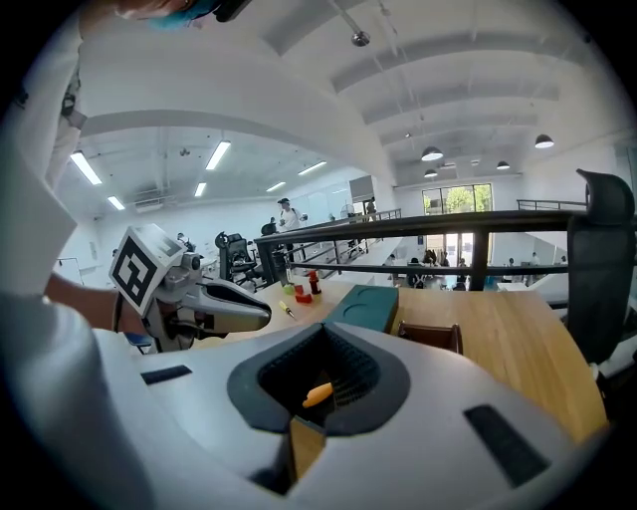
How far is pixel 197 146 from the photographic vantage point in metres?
2.669

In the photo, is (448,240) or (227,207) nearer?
(448,240)

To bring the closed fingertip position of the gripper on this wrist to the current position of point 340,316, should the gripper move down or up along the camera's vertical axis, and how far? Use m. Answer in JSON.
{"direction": "down", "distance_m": 0.121}

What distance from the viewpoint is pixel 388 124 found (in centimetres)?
337.4

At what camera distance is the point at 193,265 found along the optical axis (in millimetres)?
157

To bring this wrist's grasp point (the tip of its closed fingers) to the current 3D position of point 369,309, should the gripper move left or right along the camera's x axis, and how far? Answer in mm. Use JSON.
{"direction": "right", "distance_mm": 132}

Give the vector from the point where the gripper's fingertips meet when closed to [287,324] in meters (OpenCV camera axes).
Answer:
(-0.117, 0.208, 0.377)

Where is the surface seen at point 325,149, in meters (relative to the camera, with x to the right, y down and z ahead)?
(0.054, -1.669, 2.235)

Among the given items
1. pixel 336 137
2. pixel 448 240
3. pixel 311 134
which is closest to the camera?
pixel 311 134

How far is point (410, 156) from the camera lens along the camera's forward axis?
4.967 metres

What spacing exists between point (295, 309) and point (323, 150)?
254.7 cm

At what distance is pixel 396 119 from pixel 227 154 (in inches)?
192.75

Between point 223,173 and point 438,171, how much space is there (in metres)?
8.144

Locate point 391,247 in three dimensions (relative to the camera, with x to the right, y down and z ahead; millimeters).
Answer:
(2091, -63, 4298)

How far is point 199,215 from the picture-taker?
4.680 m

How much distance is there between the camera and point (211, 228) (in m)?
5.022

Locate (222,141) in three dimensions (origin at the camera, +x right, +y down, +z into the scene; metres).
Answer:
(-1.852, -1.990, 2.101)

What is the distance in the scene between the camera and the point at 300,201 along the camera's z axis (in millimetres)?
5964

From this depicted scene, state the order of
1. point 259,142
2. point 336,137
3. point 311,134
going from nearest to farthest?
point 311,134 < point 336,137 < point 259,142

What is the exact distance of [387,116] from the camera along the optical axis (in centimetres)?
299.8

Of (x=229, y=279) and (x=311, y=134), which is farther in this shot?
(x=311, y=134)

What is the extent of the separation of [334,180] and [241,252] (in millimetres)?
4099

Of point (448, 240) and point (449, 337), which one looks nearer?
point (449, 337)

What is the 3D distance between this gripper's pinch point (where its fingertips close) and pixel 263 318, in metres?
0.091

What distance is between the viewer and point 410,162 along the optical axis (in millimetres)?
5114

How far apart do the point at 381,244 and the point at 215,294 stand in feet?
14.802

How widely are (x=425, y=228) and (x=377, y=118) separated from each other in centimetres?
450.1
